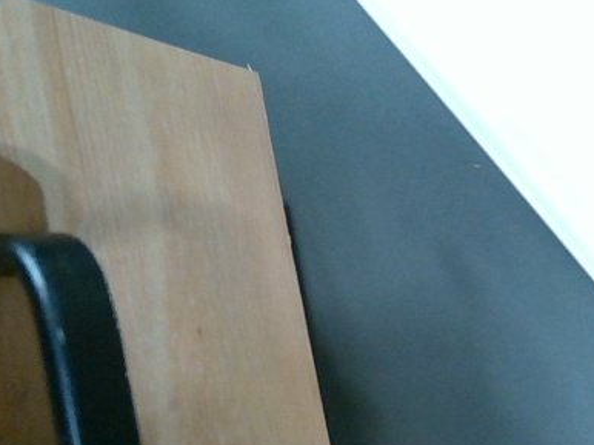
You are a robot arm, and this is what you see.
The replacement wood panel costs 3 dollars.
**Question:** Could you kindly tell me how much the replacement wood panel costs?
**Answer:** The replacement wood panel costs 3 dollars.

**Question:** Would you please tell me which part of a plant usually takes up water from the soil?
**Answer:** The roots.

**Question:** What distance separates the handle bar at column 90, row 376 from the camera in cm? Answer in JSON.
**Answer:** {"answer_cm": 11.4}

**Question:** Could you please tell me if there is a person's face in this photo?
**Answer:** No, no face is visible.

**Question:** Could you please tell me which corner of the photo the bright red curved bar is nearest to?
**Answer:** Bottom left, but the bar is black.

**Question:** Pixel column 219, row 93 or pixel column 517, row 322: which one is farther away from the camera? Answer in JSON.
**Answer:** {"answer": "pixel column 517, row 322"}

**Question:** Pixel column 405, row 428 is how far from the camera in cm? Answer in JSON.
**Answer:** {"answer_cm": 38.1}

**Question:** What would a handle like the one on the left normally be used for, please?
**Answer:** Gripping to pull or lift something.

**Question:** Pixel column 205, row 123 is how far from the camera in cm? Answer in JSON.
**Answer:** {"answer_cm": 23.9}

